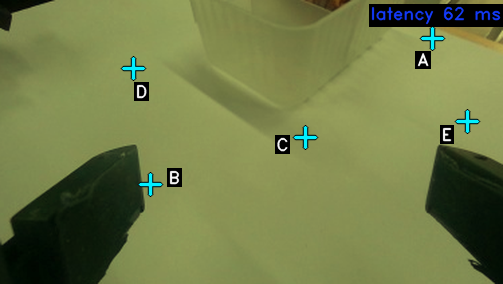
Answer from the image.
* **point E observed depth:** 27 cm
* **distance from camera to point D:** 34 cm
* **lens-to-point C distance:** 26 cm
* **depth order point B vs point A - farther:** Point A
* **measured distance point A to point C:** 24 cm
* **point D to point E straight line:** 35 cm
